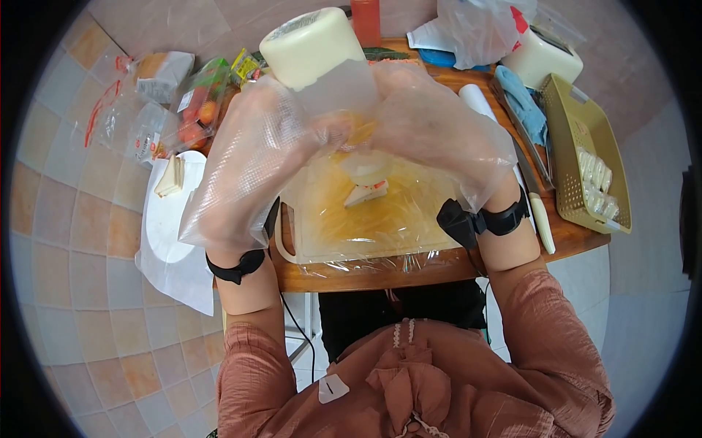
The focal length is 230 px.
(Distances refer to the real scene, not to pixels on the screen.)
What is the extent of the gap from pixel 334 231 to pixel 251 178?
8.98 inches

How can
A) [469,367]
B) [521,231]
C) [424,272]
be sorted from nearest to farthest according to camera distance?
[469,367] → [521,231] → [424,272]

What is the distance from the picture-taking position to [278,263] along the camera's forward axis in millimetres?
354

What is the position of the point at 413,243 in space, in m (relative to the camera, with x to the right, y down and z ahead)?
(0.090, 0.031, 0.335)

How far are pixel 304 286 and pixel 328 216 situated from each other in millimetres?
119

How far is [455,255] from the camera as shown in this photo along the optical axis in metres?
0.331

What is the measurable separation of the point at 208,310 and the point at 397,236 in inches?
15.30

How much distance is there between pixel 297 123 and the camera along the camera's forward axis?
0.132 metres

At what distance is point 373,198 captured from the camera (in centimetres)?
35.0

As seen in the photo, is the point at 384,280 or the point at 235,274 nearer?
the point at 235,274

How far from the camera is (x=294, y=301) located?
1.052 meters

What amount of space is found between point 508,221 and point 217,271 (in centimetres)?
28.5

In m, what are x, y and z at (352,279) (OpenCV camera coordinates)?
(-0.003, 0.088, 0.341)

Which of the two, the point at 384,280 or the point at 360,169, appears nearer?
the point at 360,169

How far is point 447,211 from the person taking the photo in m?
0.205

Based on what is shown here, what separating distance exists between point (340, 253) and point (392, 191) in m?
0.127

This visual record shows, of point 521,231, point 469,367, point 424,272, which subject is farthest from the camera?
point 424,272

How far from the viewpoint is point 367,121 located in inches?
5.94

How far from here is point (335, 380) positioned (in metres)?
0.204

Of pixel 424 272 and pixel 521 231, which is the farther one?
pixel 424 272

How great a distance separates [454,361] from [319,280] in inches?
9.07

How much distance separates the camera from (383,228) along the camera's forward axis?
13.57 inches

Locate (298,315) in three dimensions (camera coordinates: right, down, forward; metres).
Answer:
(-0.273, 0.455, 1.017)
